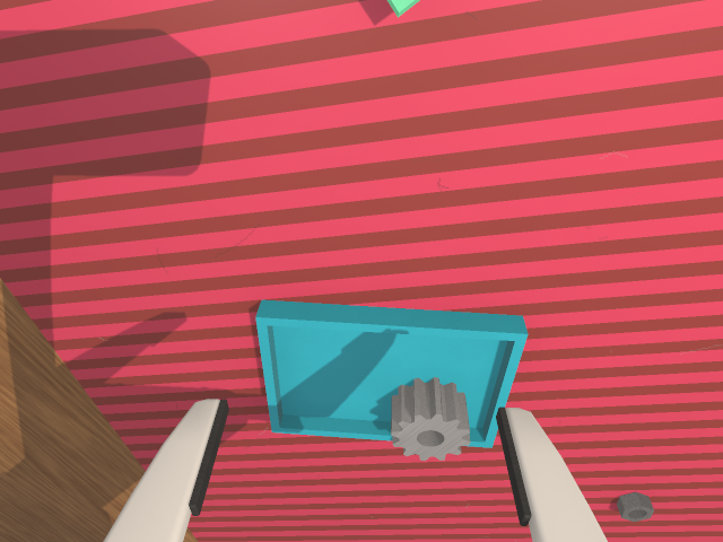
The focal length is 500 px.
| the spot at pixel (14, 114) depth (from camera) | 17.3cm |
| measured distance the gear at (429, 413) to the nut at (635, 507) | 15.5cm |
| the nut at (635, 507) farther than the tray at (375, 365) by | 5.0cm |
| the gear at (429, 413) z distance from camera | 22.4cm |
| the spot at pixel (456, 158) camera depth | 17.2cm |
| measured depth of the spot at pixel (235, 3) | 14.7cm |
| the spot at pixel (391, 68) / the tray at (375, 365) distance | 13.3cm |
